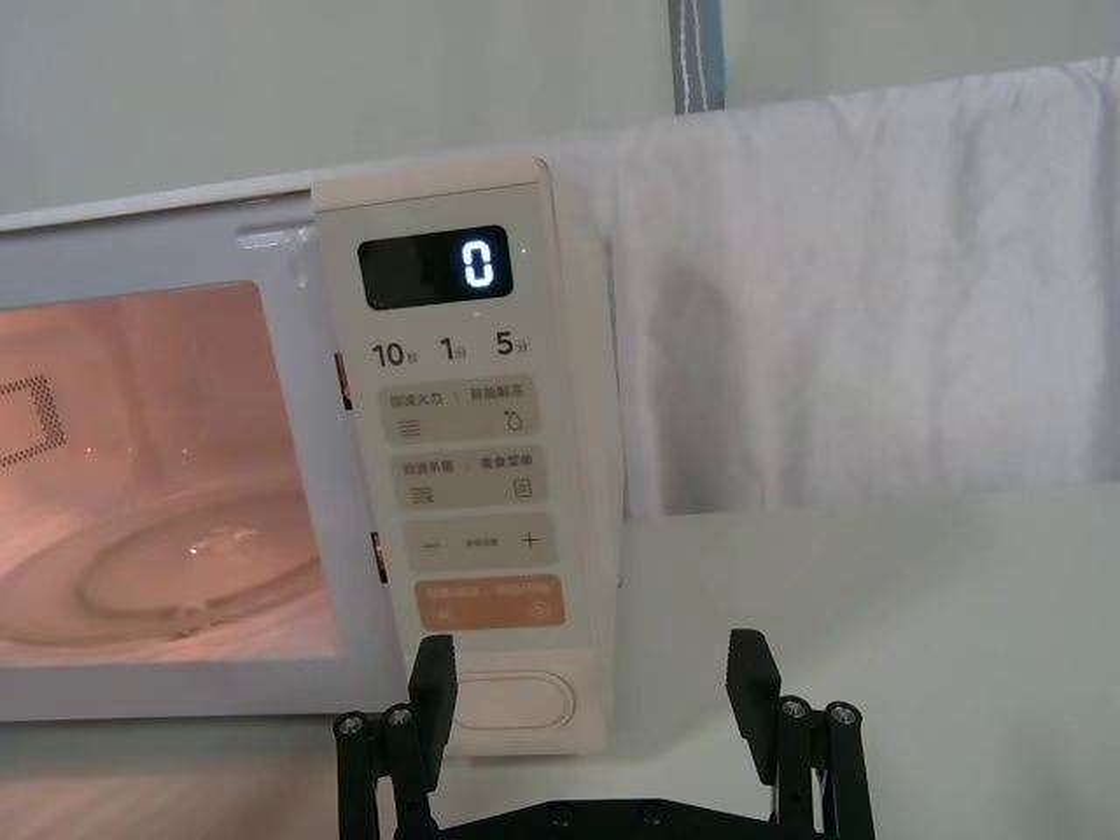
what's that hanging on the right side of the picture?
it's a white, slightly wrinkled cloth.
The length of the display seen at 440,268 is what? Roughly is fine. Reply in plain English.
Probably 5cm.
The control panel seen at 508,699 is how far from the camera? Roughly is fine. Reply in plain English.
28cm or so.
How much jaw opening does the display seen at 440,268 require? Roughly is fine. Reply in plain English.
About 2cm, judging by the image.
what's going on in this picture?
a black two-fingered gripper is in front of a light-coloured microwave with its door open and its inside lit, next to a hanging white cloth.
